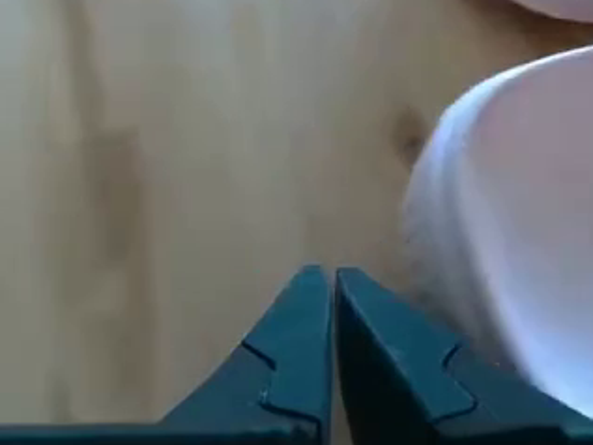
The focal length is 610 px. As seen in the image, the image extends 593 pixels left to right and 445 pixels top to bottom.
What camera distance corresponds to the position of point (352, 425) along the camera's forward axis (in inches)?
3.74

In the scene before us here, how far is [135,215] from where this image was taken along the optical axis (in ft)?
0.430

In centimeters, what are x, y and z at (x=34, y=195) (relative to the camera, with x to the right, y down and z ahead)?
(-5.9, -0.6, 13.6)

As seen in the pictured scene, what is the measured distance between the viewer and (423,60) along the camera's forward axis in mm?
144

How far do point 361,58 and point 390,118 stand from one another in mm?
18

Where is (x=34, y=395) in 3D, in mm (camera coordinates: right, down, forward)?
(-51, 33, 119)

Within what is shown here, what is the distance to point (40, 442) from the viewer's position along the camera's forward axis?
0.113 ft

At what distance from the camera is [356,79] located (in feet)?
0.469

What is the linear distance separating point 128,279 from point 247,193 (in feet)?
0.101

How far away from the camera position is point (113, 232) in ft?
0.427

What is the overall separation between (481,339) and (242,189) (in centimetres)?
6.0

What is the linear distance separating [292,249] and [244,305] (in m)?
0.015

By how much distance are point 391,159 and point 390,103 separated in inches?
0.58

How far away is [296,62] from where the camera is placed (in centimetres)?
14.5

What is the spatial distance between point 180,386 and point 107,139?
5.9 centimetres

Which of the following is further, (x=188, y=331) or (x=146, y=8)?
(x=146, y=8)

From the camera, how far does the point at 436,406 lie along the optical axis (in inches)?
2.48

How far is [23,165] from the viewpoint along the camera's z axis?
0.456 ft

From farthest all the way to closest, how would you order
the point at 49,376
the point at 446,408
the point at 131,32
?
the point at 131,32 > the point at 49,376 > the point at 446,408

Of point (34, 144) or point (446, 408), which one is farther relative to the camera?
point (34, 144)

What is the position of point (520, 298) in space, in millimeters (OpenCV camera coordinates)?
(36, 12, 99)

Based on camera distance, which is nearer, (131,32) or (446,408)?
(446,408)

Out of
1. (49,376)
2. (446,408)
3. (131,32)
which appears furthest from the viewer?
(131,32)
